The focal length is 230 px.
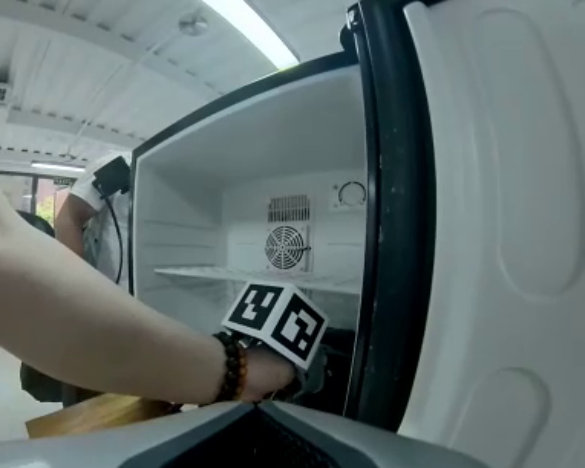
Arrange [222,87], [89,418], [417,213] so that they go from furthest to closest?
[222,87] > [89,418] > [417,213]

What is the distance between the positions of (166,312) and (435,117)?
0.454 metres

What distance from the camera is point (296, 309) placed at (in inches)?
8.41

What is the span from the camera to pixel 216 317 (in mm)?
484

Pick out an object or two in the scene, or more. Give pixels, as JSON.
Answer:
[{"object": "bead bracelet", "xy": [228, 367]}]

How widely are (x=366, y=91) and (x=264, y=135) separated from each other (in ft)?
0.622

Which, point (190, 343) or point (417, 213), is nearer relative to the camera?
point (417, 213)

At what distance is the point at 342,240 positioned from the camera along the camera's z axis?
393 mm

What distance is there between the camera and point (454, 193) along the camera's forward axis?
0.093 meters

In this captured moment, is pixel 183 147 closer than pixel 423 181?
No

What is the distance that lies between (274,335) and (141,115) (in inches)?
145.85

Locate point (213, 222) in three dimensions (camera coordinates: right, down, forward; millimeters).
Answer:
(-174, -30, 503)

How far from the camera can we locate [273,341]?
19.0cm

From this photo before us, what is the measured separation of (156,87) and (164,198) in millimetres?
2831

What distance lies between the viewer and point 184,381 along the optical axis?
163mm

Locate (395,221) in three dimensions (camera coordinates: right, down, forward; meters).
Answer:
(0.051, -0.008, 0.114)

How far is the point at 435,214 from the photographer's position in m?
0.108

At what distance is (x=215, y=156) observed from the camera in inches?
14.34
